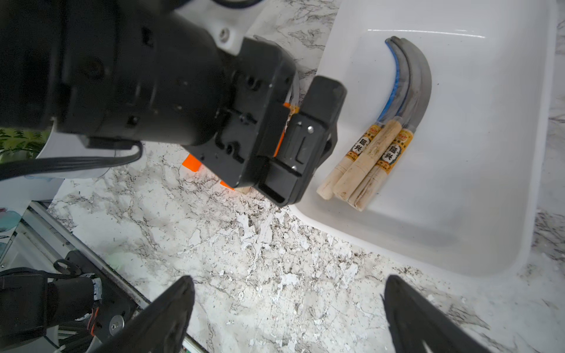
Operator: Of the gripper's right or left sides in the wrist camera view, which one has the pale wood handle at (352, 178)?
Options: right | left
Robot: right
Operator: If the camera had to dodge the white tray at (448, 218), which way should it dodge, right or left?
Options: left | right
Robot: left
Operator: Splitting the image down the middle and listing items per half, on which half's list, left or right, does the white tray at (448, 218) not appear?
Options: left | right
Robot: left
